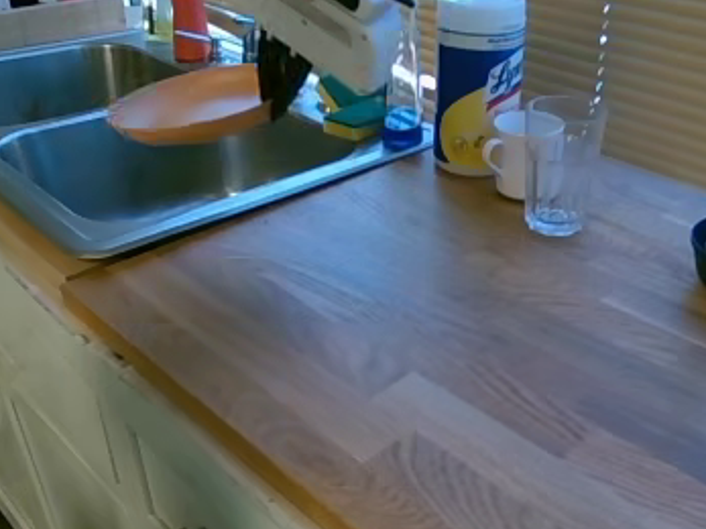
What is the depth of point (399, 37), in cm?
65.6
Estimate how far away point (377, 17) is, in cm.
63.1
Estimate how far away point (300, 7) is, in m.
0.663
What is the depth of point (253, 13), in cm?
69.2
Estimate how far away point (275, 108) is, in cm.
75.8
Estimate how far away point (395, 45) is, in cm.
65.7
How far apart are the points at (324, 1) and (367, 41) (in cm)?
4.5
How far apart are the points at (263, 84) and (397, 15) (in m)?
0.166
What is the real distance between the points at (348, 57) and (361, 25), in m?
0.042
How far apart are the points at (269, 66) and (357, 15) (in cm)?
14.5
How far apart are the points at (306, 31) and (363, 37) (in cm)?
6.5
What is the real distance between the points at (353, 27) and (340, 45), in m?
0.024
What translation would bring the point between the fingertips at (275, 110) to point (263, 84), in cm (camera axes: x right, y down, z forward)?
-0.6, -1.8, -2.9
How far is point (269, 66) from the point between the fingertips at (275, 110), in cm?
5.7
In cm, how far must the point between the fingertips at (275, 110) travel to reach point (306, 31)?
12.3
